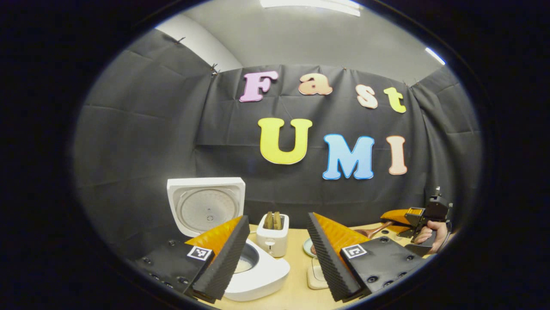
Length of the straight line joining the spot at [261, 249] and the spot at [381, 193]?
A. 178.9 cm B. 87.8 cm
B

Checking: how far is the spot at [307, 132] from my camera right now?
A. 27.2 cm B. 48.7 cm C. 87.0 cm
C

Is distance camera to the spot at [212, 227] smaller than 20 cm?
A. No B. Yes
A

